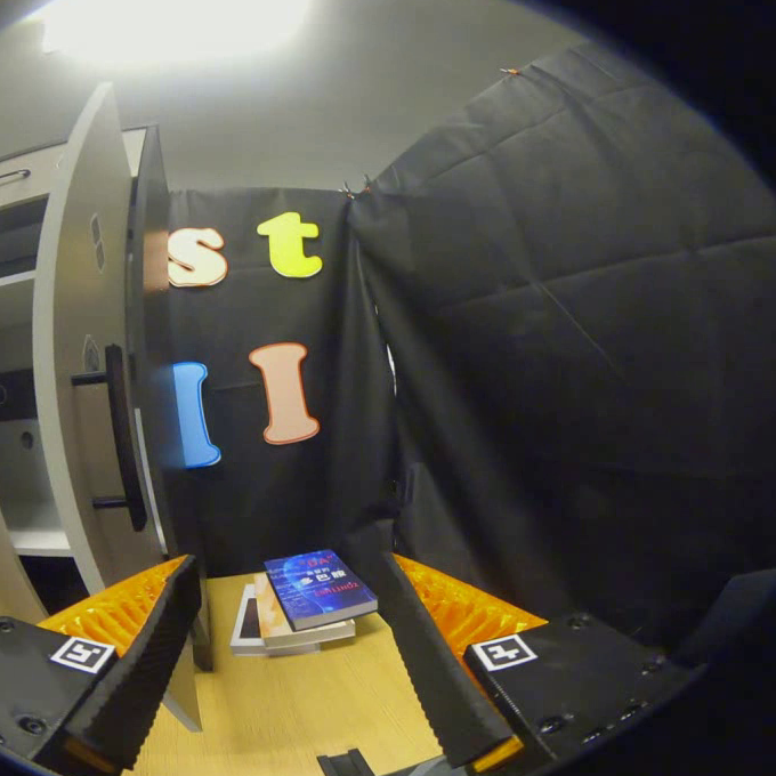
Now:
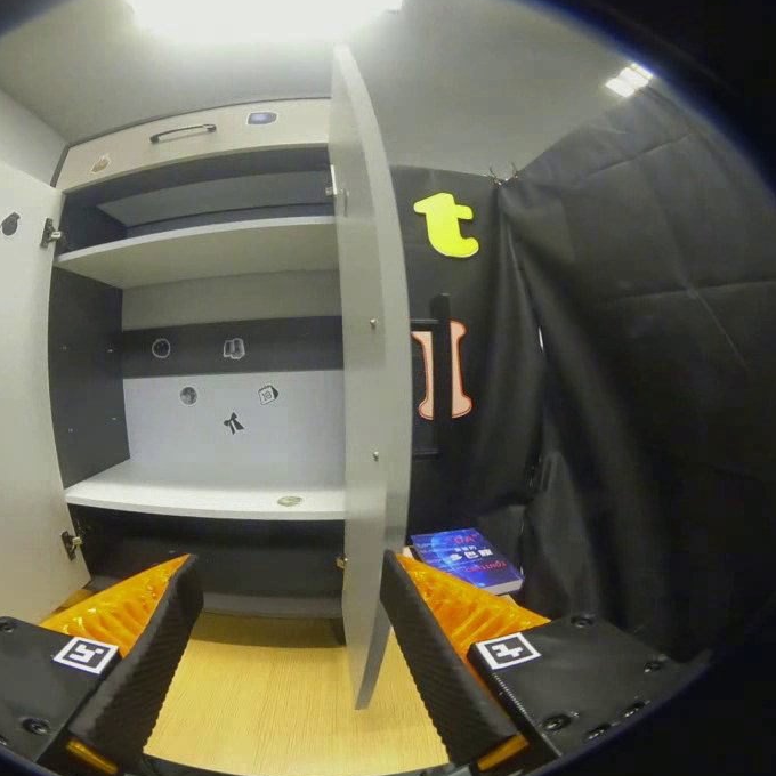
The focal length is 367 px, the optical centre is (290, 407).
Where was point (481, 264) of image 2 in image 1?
[324, 282]
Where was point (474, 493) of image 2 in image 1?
[337, 512]
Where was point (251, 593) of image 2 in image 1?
hidden
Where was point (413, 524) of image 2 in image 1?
[270, 550]
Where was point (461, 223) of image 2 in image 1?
[305, 241]
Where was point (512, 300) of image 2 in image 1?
[357, 315]
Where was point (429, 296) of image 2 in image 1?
[267, 319]
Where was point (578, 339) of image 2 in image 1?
[424, 349]
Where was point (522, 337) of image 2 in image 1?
[370, 351]
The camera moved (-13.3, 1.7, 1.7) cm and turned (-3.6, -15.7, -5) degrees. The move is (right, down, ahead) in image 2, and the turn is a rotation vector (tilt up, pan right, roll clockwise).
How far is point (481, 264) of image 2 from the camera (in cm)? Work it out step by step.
Match in image 1: (324, 282)
Lens distortion: too large to triangulate
Depth ≈ 76.8 cm
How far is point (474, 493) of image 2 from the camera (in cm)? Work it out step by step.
Match in image 1: (337, 512)
Lens distortion: too large to triangulate
Depth ≈ 81.4 cm
